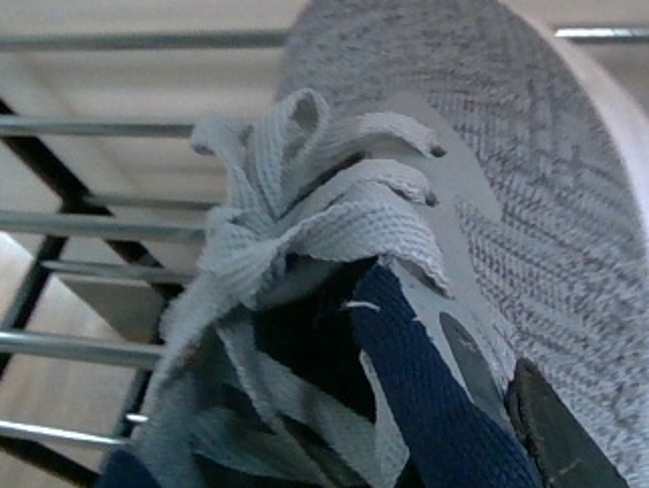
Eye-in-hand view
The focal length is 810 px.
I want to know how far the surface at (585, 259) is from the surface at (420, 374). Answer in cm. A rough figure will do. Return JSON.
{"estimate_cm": 8}
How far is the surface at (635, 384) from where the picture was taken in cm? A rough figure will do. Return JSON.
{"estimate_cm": 13}
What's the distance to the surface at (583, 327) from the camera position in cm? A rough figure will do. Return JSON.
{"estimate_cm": 13}
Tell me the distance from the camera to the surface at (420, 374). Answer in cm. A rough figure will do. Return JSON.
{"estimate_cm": 7}
